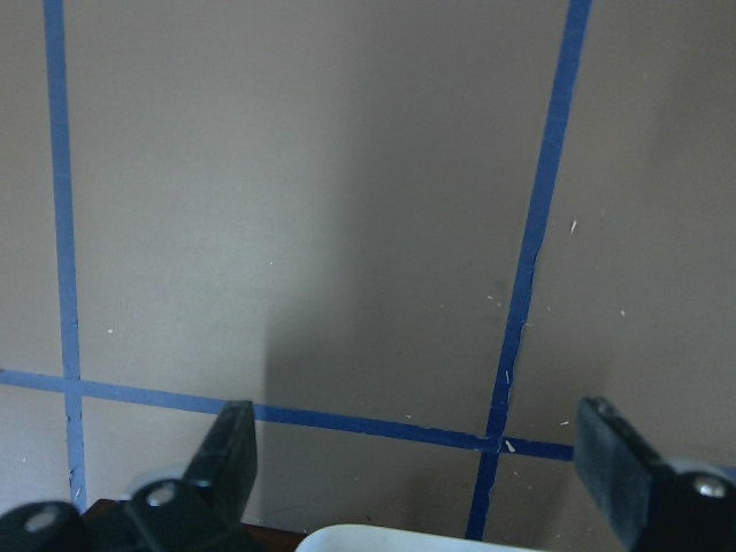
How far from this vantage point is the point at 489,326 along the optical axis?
27.7cm

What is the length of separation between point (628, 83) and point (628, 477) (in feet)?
0.634

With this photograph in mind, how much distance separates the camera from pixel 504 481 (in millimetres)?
299

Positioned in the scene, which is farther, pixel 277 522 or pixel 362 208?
pixel 277 522

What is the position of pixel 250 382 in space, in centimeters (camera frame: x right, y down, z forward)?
(-7.0, 5.9, 29.6)

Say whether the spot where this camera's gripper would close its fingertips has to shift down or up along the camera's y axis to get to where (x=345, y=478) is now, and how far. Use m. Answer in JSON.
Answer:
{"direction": "down", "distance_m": 0.078}

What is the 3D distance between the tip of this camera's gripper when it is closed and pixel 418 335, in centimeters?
12.2

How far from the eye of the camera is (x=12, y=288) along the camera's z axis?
29.4cm

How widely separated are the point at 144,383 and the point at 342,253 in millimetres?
137

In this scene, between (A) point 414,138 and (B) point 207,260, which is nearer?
(A) point 414,138

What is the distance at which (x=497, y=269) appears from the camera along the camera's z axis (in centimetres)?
26.9

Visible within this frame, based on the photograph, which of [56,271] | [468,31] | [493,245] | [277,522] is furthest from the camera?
[277,522]

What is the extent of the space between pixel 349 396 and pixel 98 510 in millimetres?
172

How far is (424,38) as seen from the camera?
24.4cm

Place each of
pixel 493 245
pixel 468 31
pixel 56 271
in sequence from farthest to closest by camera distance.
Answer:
pixel 56 271, pixel 493 245, pixel 468 31

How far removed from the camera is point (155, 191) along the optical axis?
273mm

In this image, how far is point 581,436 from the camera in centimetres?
13.8

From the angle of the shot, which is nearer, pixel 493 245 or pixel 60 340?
pixel 493 245

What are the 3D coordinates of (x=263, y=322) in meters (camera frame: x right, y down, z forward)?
(-0.060, 0.026, 0.287)

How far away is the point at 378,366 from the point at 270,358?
59 mm

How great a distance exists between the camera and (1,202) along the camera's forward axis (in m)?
0.281

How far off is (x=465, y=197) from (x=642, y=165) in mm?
83

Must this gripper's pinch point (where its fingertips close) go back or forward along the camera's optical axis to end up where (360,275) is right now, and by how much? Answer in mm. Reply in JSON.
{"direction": "forward", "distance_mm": 116}

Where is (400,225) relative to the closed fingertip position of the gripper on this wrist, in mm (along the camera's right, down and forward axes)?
(0, -63, 108)

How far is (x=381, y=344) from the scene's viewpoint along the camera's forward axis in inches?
11.19

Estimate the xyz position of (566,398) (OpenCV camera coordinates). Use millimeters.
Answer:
(100, 65, 283)

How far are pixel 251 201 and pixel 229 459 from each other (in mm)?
172
